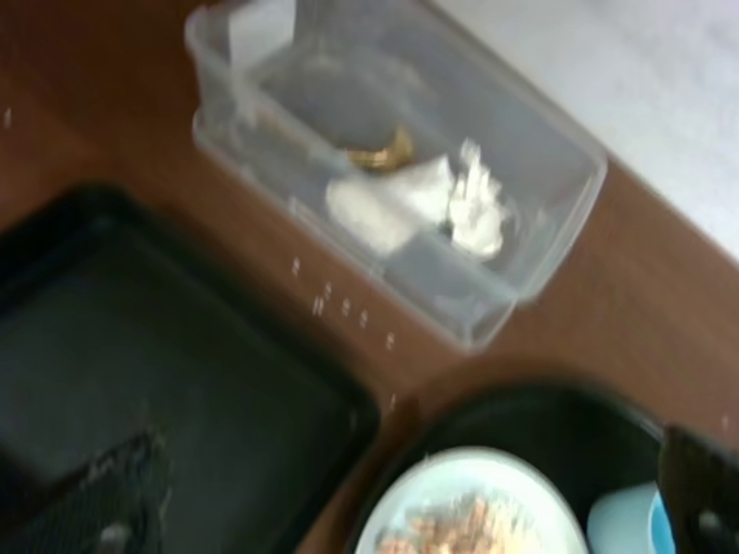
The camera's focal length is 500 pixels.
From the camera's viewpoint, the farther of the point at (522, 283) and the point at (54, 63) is the point at (54, 63).
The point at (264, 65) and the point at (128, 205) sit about 18.6 cm from each other.
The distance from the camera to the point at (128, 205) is 38.0 cm.
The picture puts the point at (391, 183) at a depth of 44.5 cm.
